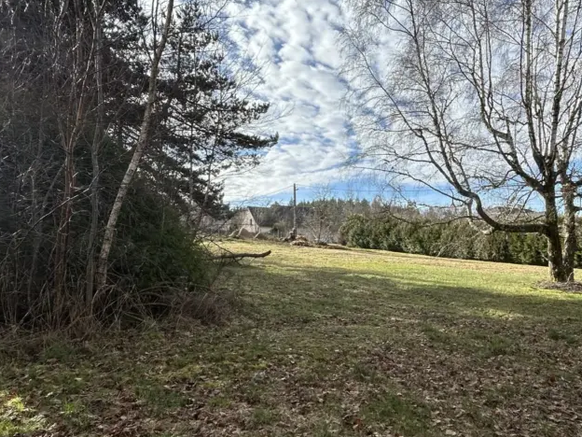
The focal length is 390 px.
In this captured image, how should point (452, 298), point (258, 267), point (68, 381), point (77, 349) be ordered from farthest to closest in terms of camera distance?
point (258, 267)
point (452, 298)
point (77, 349)
point (68, 381)

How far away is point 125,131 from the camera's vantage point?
8139 mm

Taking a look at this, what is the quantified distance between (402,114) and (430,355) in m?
7.43

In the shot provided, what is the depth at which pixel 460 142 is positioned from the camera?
1059 cm

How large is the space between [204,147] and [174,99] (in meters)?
0.95

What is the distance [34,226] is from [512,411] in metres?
6.33

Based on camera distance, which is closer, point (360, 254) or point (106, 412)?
point (106, 412)

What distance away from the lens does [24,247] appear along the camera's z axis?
6.05m

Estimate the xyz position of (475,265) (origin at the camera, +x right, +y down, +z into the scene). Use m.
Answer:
(11.03, 2.84, 21.48)

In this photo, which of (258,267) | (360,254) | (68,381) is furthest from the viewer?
(360,254)

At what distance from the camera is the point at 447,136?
10554mm

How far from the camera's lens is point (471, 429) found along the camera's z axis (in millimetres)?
3322

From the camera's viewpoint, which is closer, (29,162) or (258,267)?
(29,162)

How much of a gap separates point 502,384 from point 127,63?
7.66 m

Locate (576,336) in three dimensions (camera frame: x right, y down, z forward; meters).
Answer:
(5.03, 2.07, 5.95)

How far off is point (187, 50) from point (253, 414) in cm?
582

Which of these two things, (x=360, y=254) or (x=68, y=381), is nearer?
(x=68, y=381)

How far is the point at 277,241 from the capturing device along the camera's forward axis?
35.5 m

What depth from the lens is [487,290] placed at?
10.9m

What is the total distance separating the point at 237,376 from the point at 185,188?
13.5ft

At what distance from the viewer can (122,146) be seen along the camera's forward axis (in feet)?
24.1

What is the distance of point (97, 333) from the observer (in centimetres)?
598

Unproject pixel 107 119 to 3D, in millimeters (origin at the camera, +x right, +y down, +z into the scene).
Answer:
(-2817, -1534, 7194)
